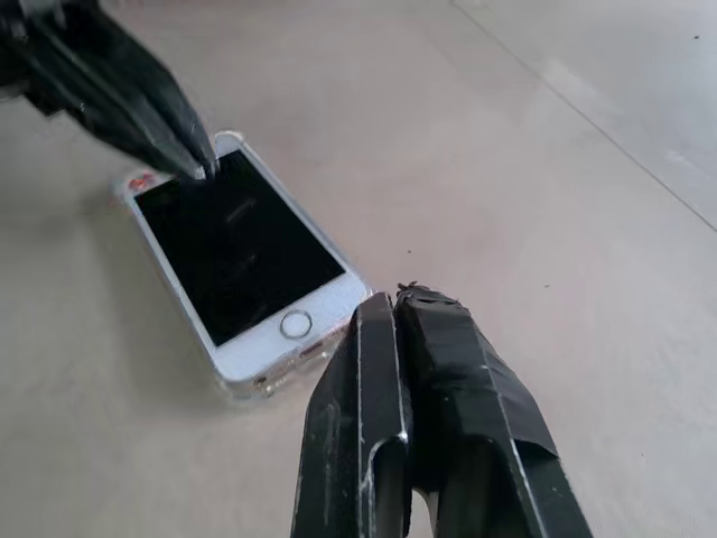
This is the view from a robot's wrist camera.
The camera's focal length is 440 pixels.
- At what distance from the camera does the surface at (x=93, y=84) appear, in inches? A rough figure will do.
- It's roughly 5 in from the lens.
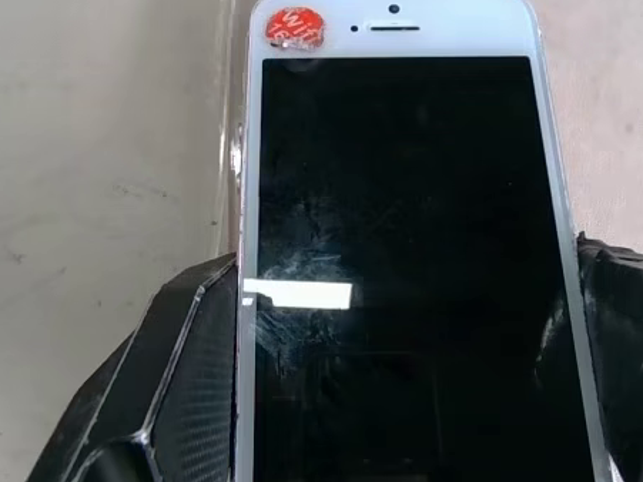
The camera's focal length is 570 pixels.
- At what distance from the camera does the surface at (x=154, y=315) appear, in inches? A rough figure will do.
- It's roughly 3 in from the lens.
